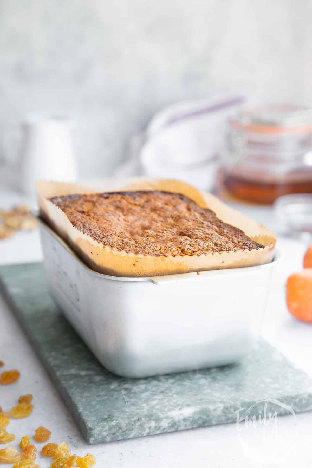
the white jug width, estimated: 68 millimeters.
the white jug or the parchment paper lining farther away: The white jug.
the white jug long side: 105 millimeters.
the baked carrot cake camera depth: 692 millimeters.
